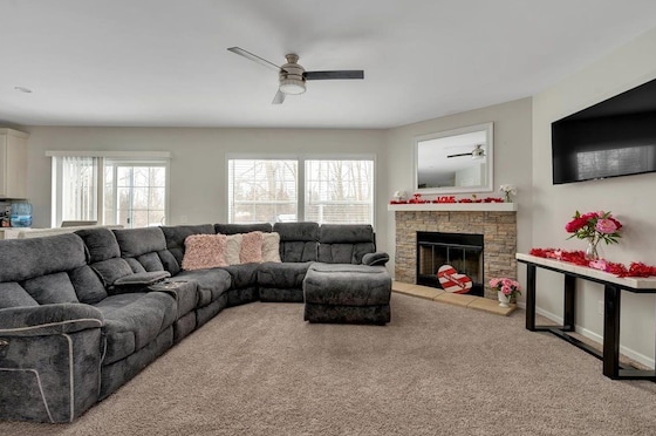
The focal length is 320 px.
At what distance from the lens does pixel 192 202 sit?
548 cm

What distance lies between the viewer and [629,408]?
192cm

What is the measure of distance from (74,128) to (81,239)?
12.0 ft

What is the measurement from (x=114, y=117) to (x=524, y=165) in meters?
5.84

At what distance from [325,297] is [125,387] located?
1.77m

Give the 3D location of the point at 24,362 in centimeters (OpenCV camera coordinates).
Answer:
(-163, 77, 175)

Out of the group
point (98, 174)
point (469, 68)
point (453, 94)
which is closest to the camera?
point (469, 68)

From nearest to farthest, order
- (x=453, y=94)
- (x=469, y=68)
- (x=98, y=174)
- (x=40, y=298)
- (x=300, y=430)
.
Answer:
1. (x=300, y=430)
2. (x=40, y=298)
3. (x=469, y=68)
4. (x=453, y=94)
5. (x=98, y=174)

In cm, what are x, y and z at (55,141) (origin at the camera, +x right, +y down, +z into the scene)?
(-453, -129, 532)

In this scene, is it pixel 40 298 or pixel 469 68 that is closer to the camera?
pixel 40 298

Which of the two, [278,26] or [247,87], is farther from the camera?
[247,87]

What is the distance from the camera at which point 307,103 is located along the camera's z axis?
417 cm

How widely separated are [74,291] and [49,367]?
992 millimetres

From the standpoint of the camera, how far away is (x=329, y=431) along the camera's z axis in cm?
171

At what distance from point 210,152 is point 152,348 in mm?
3720

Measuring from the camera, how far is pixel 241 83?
3529 millimetres

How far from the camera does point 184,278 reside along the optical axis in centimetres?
349

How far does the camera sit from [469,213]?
4.43 metres

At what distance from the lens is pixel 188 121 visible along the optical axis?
5034mm

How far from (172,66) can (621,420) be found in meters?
4.34

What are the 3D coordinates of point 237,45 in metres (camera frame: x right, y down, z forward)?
(-0.78, -1.49, 2.70)

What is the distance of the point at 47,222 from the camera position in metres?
5.36

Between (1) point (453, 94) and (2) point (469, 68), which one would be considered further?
(1) point (453, 94)
